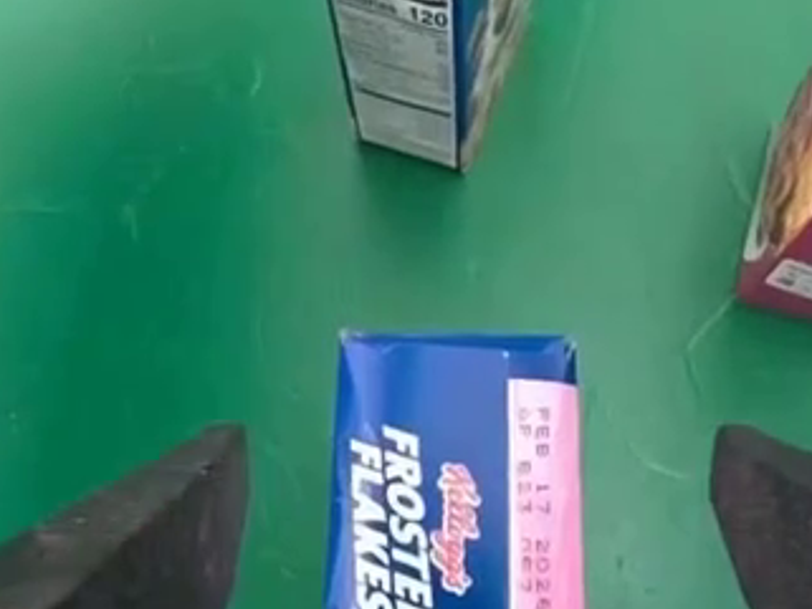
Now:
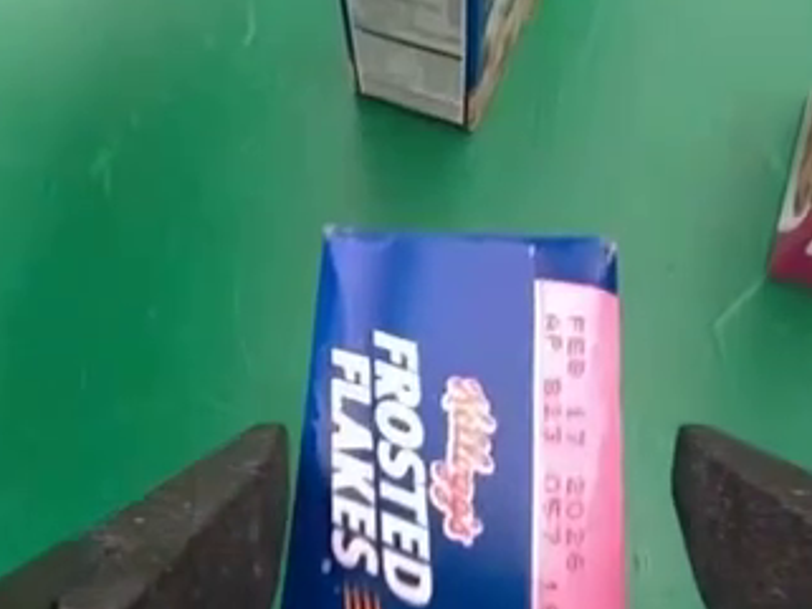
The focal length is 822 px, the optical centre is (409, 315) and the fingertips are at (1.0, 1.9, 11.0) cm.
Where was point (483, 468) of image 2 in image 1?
[471, 534]
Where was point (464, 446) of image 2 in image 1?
[455, 517]
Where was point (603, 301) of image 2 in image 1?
[565, 394]
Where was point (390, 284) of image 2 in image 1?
[395, 385]
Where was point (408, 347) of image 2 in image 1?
[410, 439]
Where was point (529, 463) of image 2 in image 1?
[507, 530]
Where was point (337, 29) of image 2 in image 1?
[338, 87]
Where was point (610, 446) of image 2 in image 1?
[571, 511]
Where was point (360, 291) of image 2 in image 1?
[371, 391]
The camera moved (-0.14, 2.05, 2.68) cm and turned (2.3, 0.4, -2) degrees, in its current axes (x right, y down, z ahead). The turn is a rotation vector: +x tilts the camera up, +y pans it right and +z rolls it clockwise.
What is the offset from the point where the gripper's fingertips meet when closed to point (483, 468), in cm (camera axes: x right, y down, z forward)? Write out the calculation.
In image 1: (471, 534)
Lens distortion: small
Corrected for the turn = (471, 534) rotated by (-2.3, -0.4, 2) degrees = (458, 572)
Shift in y = 572 - 468 = 104 px
Pixels from centre = 572 - 315 = 257 px
Depth = (focal length * move down - pixels from centre * move ahead) / shift = (822 * 2.05 - 257 * 2.68) / 104 = (1685.1 - 688.76) / 104 = 996.34 / 104 = 9.6 cm
Right of the camera = (x - centre x) * depth / focal length = (483 - 409) * 9.6 / 822 = 0.9 cm
Down from the camera = (y - centre y) * depth / focal length = (468 - 315) * 9.6 / 822 = 1.8 cm
Offset = (right, down, depth) - fingertips = (0.9, 1.8, 9.6) - (1.0, 1.9, 11.0) = (-0.1, -0.1, -1.4) cm
Would closing now pinch that exact spot? yes
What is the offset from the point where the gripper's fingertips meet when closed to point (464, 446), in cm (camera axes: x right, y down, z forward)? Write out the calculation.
In image 1: (455, 517)
Lens distortion: small
Corrected for the turn = (455, 517) rotated by (-2.3, -0.4, 2) degrees = (442, 554)
Shift in y = 554 - 446 = 108 px
Pixels from centre = 554 - 315 = 239 px
Depth = (focal length * move down - pixels from centre * move ahead) / shift = (822 * 2.05 - 239 * 2.68) / 108 = (1685.1 - 640.52) / 108 = 1044.58 / 108 = 9.7 cm
Right of the camera = (x - centre x) * depth / focal length = (464 - 409) * 9.7 / 822 = 0.6 cm
Down from the camera = (y - centre y) * depth / focal length = (446 - 315) * 9.7 / 822 = 1.5 cm
Offset = (right, down, depth) - fingertips = (0.6, 1.5, 9.7) - (1.0, 1.9, 11.0) = (-0.4, -0.4, -1.3) cm
Would closing now pinch that exact spot? yes
